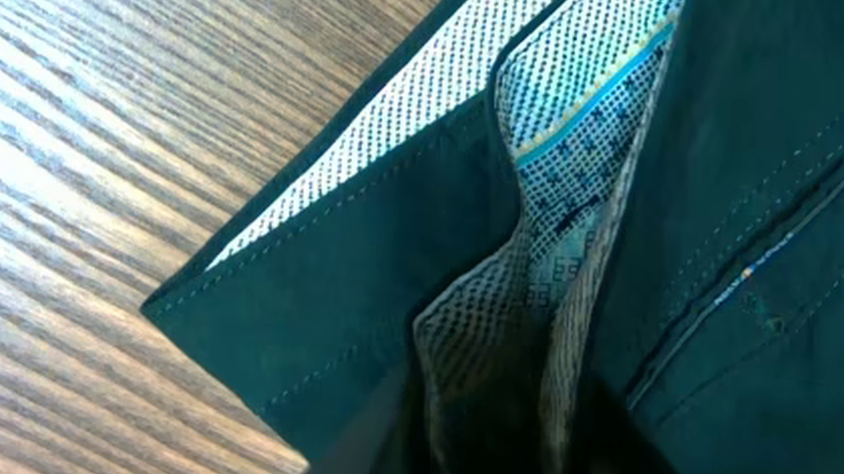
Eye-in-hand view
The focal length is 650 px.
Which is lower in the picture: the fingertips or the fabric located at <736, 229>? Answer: The fingertips
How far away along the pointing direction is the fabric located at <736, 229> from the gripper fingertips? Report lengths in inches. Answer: About 2.8 in
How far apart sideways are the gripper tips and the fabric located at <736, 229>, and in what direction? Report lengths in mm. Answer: 61 mm to the right
